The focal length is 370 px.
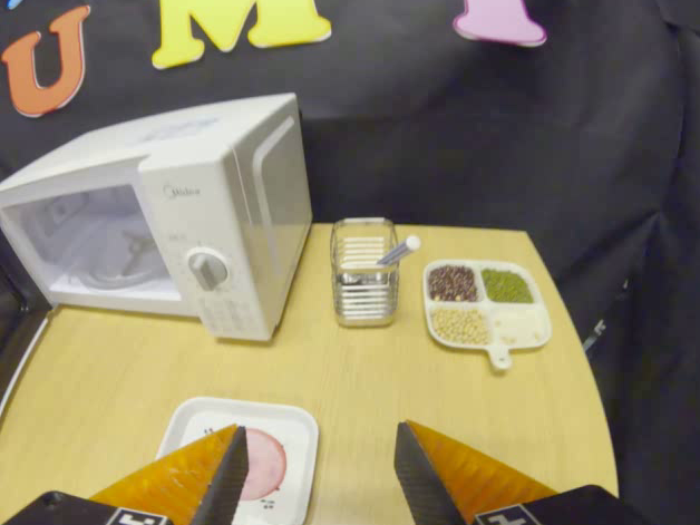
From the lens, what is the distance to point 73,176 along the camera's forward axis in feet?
0.965

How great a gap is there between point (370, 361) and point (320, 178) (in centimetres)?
43.1

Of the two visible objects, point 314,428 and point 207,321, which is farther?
point 207,321

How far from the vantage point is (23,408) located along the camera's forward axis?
302 mm

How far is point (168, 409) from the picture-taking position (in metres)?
0.340

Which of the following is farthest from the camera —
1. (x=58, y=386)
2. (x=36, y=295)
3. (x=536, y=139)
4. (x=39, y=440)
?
(x=536, y=139)

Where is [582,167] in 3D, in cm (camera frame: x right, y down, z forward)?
(50.3, -23.8, 63.3)

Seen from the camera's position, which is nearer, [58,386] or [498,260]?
[58,386]

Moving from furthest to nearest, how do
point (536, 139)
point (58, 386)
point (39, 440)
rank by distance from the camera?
point (536, 139), point (58, 386), point (39, 440)

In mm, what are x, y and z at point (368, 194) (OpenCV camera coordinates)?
(39, -154, 712)

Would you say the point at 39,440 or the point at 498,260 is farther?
the point at 498,260

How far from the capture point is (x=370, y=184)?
0.697 metres

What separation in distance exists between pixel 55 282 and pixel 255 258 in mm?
401

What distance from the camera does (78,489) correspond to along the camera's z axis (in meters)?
0.228

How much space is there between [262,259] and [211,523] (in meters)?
0.315

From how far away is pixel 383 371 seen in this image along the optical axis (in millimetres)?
392

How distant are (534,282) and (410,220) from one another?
1.059 feet

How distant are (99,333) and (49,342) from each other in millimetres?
105

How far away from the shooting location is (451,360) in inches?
15.76

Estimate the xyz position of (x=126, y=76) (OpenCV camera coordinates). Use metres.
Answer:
(-0.438, -0.455, 0.545)

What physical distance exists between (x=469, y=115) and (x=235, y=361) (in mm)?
611

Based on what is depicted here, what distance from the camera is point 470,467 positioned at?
9.7 cm

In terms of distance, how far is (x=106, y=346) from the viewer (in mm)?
416
